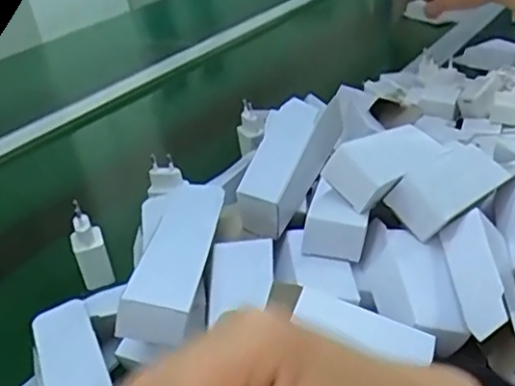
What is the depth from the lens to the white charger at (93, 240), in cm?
59.8
